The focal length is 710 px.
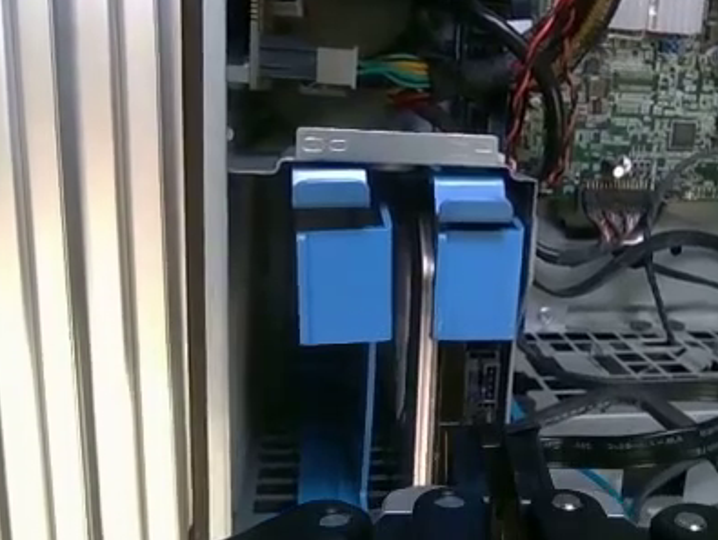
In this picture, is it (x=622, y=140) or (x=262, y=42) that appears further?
(x=622, y=140)

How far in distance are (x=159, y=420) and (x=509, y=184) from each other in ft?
0.783

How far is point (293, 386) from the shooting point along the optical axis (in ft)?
1.008

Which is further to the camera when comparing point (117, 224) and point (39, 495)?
point (39, 495)

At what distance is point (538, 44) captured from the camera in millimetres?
201

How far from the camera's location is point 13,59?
0.298 metres

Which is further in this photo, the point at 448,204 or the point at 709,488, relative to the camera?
the point at 709,488

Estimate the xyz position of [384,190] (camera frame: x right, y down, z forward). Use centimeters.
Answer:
(0.6, -1.9, 16.4)

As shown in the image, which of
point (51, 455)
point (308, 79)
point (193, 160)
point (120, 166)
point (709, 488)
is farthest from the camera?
point (51, 455)

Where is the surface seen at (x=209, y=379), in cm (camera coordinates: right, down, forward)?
(-3.0, 2.2, 14.9)

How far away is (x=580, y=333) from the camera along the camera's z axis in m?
0.314

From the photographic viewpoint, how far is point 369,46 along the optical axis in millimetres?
282

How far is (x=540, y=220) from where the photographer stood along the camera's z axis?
1.001ft

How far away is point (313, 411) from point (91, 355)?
11.2cm

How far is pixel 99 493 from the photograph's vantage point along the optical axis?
34.7 cm

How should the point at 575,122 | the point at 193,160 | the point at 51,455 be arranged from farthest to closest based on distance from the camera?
the point at 51,455 > the point at 575,122 > the point at 193,160

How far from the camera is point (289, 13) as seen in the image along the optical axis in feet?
0.574

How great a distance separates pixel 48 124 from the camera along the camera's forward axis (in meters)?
0.306

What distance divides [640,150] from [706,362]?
93mm

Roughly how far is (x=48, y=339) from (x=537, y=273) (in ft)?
0.707

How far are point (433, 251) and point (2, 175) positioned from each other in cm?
22.2

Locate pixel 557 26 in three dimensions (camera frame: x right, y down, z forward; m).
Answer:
(0.060, -0.074, 0.208)

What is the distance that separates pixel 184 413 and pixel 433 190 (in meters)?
0.224
